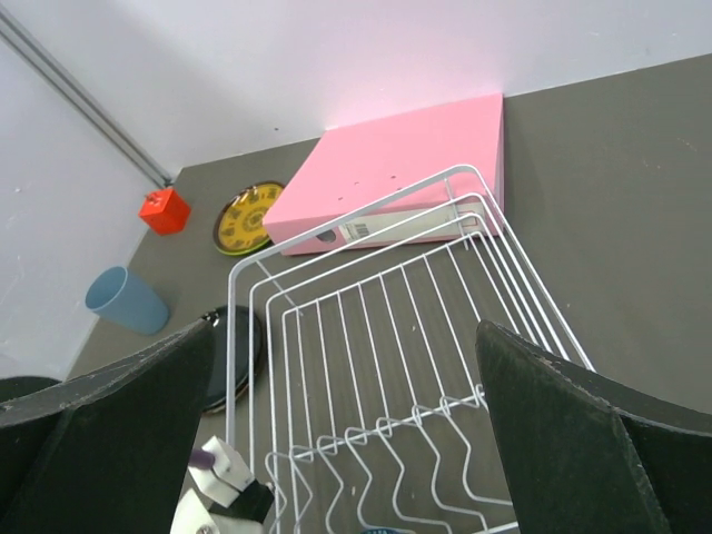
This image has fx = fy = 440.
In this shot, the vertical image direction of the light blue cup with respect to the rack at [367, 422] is up.
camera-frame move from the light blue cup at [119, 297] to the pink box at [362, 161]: 342 millimeters to the right, 200 millimeters up and 39 millimeters forward
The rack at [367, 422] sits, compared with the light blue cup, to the right in the photo.
